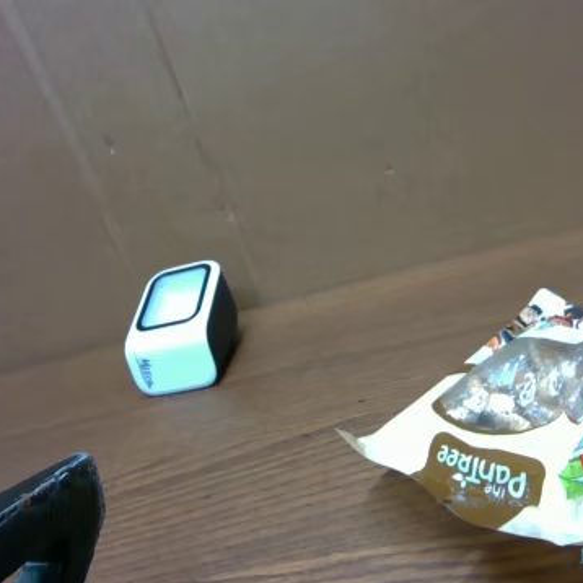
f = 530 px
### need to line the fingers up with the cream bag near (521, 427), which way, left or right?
Right.

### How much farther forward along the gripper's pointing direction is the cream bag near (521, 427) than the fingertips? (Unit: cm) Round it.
18 centimetres.

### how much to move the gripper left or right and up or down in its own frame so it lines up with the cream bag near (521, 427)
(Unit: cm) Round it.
Right 10 centimetres / down 13 centimetres.

